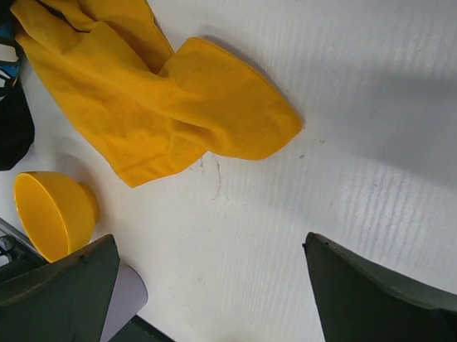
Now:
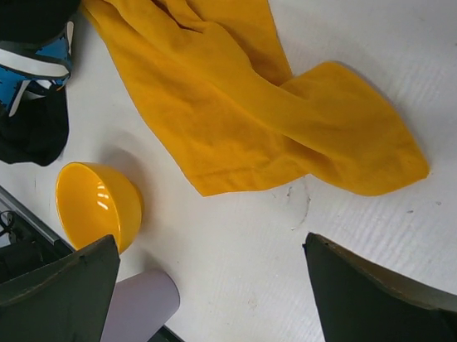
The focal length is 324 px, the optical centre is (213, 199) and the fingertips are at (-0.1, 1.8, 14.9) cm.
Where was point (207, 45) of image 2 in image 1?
[91, 44]
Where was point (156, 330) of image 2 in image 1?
[128, 319]
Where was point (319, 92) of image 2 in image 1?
[182, 69]
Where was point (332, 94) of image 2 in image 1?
[195, 68]
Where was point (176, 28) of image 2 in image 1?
[71, 32]
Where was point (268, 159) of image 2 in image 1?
[168, 141]
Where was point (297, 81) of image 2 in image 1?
[167, 63]
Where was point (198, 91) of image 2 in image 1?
[105, 89]
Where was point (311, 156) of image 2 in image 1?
[197, 132]
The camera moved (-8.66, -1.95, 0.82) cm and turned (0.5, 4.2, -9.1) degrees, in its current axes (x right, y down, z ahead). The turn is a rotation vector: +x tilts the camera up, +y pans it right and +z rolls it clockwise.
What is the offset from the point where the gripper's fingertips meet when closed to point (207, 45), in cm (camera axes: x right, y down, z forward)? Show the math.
Match in image 1: (91, 44)
Lens distortion: small
Without the rotation = (91, 44) rotated by (-0.5, -4.2, 9.1) degrees = (91, 24)
Shift in x = 91 − 207 = -116 px
Pixels from centre = 91 − 213 = -122 px
Depth = (focal length × move right − pixels from centre × move ahead) / shift = (324 × (-8.66) − (-122) × 0.82) / (-116) = (-2805.84 − (-100.04)) / (-116) = -2705.8 / (-116) = 23.3 cm
Right of the camera = (x − centre x) × depth / focal length = (207 − 213) × 23.3 / 324 = -0.4 cm
Down from the camera = (y − centre y) × depth / focal length = (45 − 199) × 23.3 / 324 = -11.1 cm
Offset = (right, down, depth) − fingertips = (-0.4, -11.1, 23.3) − (-0.1, 1.8, 14.9) = (-0.3, -12.9, 8.4) cm
Between the fingers? no
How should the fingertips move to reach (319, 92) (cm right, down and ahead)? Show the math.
Match in image 1: (182, 69)
Lens distortion: small
Without the rotation = (182, 69) rotated by (-0.5, -4.2, 9.1) degrees = (179, 66)
Shift in x = 179 − 319 = -140 px
Pixels from centre = 179 − 213 = -34 px
Depth = (focal length × move right − pixels from centre × move ahead) / shift = (324 × (-8.66) − (-34) × 0.82) / (-140) = (-2805.84 − (-27.88)) / (-140) = -2777.96 / (-140) = 19.8 cm
Right of the camera = (x − centre x) × depth / focal length = (319 − 213) × 19.8 / 324 = 6.5 cm
Down from the camera = (y − centre y) × depth / focal length = (92 − 199) × 19.8 / 324 = -6.5 cm
Offset = (right, down, depth) − fingertips = (6.5, -6.5, 19.8) − (-0.1, 1.8, 14.9) = (6.6, -8.3, 4.9) cm
Between the fingers? no
